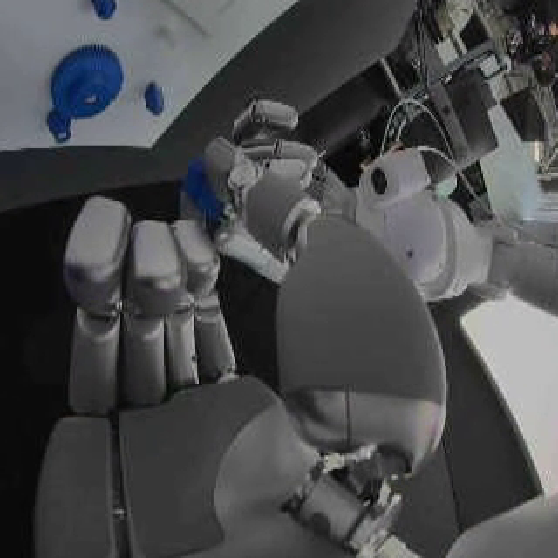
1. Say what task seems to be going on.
Handling blue gear parts
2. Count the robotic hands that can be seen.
Two robotic hands
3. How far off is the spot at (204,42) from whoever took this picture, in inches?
6.7
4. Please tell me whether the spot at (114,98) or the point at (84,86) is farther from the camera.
spot at (114,98)
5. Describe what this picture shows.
A grey robotic hand with jointed fingers fills the foreground, with another robotic hand beyond it, blue parts including a toothed gear on a white surface at the upper left, and cluttered equipment and cables at the upper right.
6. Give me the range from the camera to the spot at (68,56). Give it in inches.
3.4
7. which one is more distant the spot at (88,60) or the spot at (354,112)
spot at (354,112)
